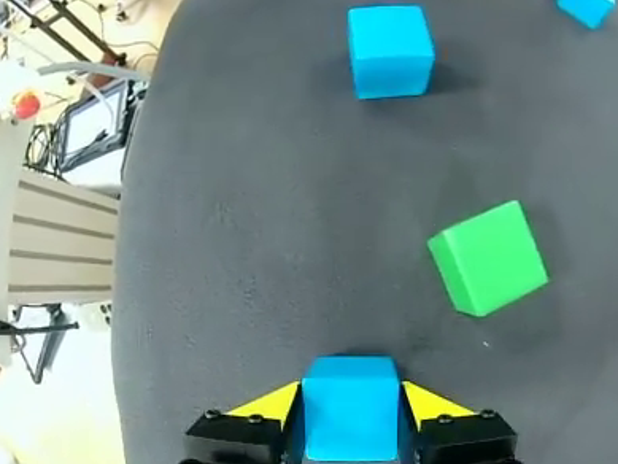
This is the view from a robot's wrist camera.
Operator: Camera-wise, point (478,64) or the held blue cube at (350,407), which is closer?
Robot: The held blue cube at (350,407)
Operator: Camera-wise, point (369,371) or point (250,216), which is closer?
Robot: Point (369,371)
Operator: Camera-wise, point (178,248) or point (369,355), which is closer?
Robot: Point (369,355)
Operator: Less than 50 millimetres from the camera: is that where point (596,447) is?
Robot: No
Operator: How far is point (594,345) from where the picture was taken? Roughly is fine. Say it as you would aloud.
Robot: One hundred four millimetres
